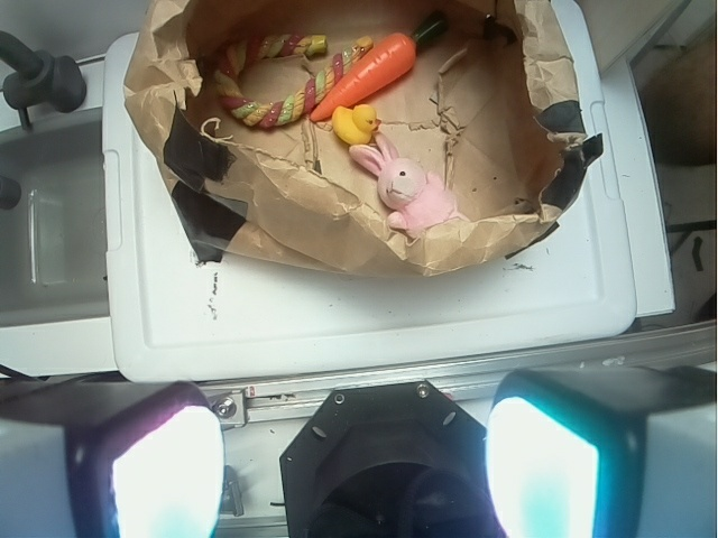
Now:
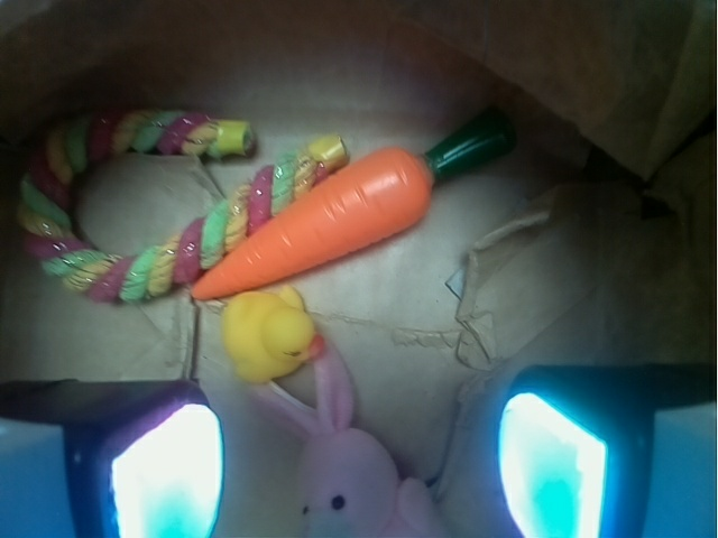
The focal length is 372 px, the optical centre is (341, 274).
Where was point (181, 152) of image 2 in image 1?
[293, 53]
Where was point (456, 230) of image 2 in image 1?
[430, 73]
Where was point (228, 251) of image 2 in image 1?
[327, 92]
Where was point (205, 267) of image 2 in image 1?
[317, 102]
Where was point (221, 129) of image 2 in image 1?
[313, 39]
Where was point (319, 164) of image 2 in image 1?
[361, 49]
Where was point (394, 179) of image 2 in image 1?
[400, 45]
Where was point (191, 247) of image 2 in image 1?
[311, 89]
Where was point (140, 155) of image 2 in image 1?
[270, 59]
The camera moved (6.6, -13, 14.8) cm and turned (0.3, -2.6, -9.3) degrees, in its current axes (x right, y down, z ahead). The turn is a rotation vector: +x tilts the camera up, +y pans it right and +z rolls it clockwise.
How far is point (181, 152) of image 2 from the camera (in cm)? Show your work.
Match in image 1: (293, 53)
Lens distortion: small
Without the rotation = (293, 53) rotated by (-0.3, 2.6, 9.3) degrees = (346, 53)
Disparity in x = 346 - 181 = 165 px
Pixels from centre = 346 - 341 = 5 px
Depth = (focal length × move right - pixels from centre × move ahead) / disparity = (372 × 6.6 - 5 × 14.8) / 165 = (2455.2 - 74) / 165 = 2381.2 / 165 = 14.4 cm
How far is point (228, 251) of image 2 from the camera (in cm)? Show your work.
Match in image 1: (327, 92)
Lens distortion: small
Without the rotation = (327, 92) rotated by (-0.3, 2.6, 9.3) degrees = (373, 96)
Disparity in y = 96 - 251 = -155 px
Pixels from centre = 96 - 274 = -178 px
Depth = (focal length × move down - pixels from centre × move ahead) / disparity = (372 × (-13) - (-178) × 14.8) / (-155) = (-4836 - (-2634.4)) / (-155) = -2201.6 / (-155) = 14.2 cm
